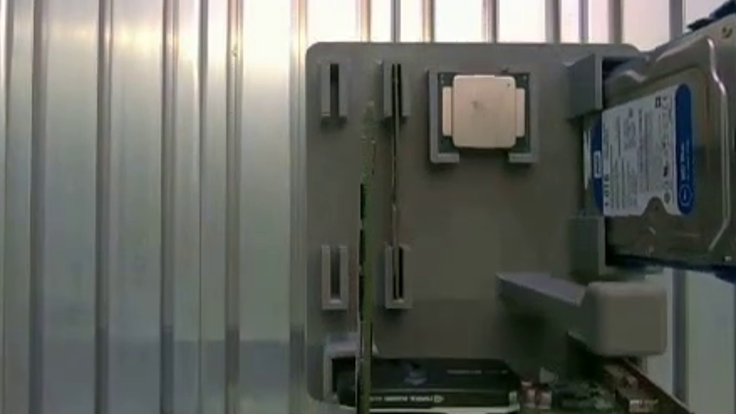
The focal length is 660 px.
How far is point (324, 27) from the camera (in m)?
0.409
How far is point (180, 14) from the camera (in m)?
0.408
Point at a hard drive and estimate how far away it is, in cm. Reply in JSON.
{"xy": [689, 156], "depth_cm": 28.8}
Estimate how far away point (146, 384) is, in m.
0.400
